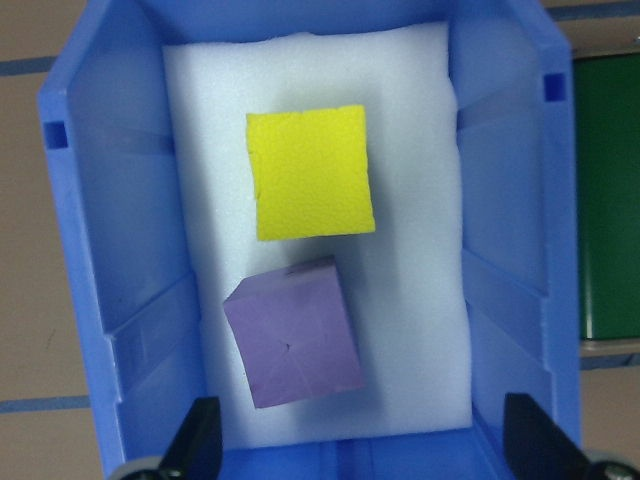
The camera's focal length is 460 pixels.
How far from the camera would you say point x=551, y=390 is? 193 mm.
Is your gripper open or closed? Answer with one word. Open
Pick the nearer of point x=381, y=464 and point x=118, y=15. Point x=118, y=15.
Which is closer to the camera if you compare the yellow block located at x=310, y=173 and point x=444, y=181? The yellow block located at x=310, y=173.
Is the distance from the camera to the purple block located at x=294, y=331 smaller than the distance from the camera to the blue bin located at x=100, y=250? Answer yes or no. No.
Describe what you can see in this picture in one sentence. A yellow block and a purple block sit on a white liner inside a blue plastic bin, with the dark gripper fingers visible at the bottom corners.
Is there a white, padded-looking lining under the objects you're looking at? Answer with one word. Yes
